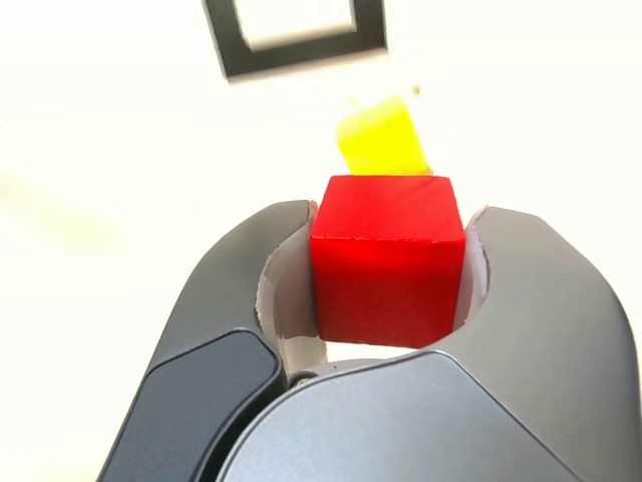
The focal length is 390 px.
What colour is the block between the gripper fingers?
Bright red
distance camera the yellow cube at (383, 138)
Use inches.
8.1 inches
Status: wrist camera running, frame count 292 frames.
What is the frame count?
The frame count is 292 frames.
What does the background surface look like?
It is a bright, overexposed white surface.
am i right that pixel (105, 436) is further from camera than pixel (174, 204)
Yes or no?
yes
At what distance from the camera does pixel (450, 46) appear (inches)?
8.6 inches
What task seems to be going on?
Picking up or placing a block
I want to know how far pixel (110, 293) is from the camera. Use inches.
13.1 inches
